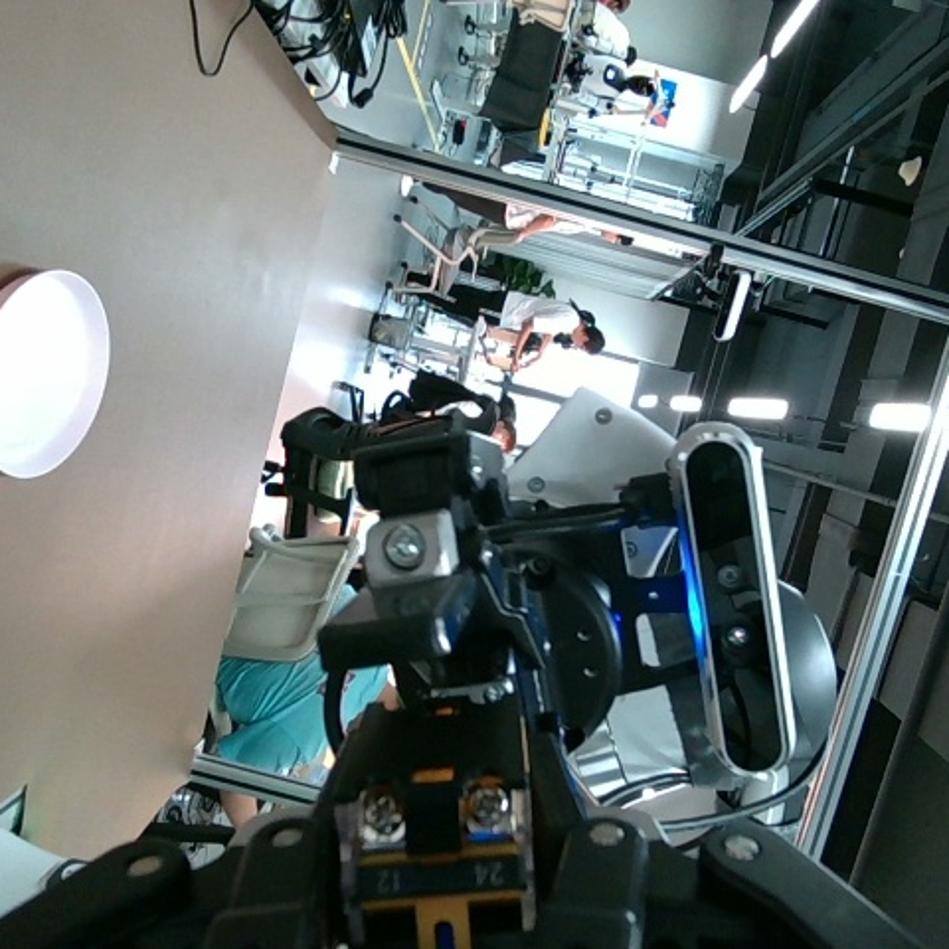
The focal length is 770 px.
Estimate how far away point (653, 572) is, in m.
0.242
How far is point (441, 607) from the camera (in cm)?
13.2
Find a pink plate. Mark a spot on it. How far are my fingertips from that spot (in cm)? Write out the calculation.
Where the fingertips would meet: pixel (456, 772), depth ≈ 16.4 cm
Pink plate: pixel (34, 374), depth ≈ 65.7 cm
Forward = object depth − fingertip depth = 65.7 − 16.4 = 49.3 cm
Right of the fingertips ≈ -39.5 cm
Down from the fingertips ≈ -15.6 cm
Straight-line distance = √(forward² + right² + down²) = √(49.3² + (-39.5)² + (-15.6)²) = 65.1 cm
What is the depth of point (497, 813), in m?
0.113
